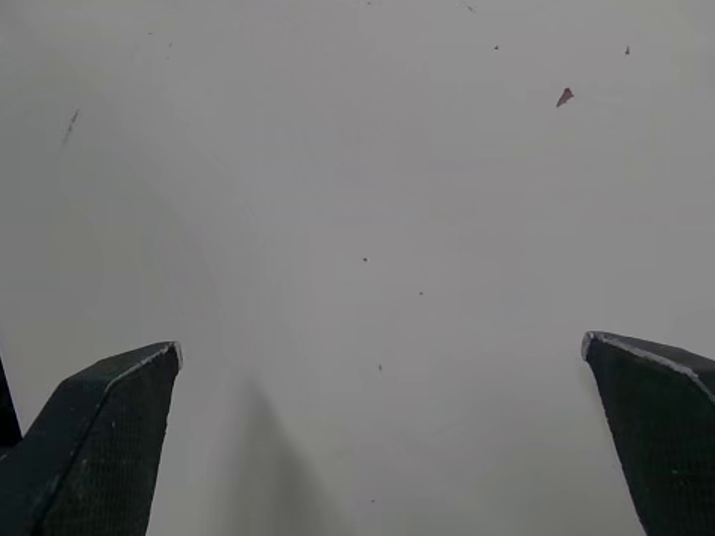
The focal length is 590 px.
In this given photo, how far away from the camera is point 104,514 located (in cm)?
6.7

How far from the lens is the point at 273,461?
12.3 cm

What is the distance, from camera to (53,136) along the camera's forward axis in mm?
195

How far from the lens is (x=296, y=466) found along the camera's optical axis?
12.2 centimetres

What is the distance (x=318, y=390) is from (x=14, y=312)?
90mm

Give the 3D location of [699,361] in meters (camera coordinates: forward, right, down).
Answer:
(0.078, 0.045, 0.012)

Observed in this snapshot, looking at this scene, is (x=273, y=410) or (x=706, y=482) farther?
(x=273, y=410)

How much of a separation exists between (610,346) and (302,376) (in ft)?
0.21

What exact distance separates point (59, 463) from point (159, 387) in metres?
0.03

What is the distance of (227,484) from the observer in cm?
12.1

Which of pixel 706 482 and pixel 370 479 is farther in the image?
pixel 370 479

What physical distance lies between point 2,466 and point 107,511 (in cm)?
1.3

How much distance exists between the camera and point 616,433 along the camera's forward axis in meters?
0.09

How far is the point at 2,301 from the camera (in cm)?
15.7

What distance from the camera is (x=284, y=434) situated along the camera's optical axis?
12.5 centimetres

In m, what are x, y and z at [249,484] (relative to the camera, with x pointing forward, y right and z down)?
(0.121, -0.023, 0.046)

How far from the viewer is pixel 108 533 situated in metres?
0.07

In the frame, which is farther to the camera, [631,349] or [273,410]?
[273,410]

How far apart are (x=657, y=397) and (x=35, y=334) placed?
0.14m

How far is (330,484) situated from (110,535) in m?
0.06

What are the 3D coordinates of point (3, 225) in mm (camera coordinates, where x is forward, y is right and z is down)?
(175, -109, -13)
